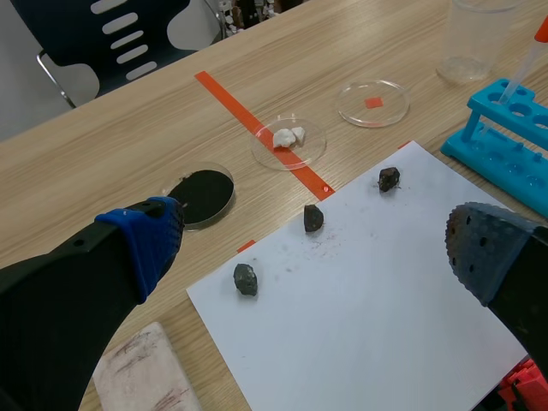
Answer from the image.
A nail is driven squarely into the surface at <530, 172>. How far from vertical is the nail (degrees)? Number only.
4
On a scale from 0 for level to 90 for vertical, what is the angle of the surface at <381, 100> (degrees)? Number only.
0
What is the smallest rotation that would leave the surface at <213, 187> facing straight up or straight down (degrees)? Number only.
4
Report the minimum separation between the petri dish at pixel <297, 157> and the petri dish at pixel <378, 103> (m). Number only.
0.04
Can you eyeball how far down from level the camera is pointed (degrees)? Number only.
53
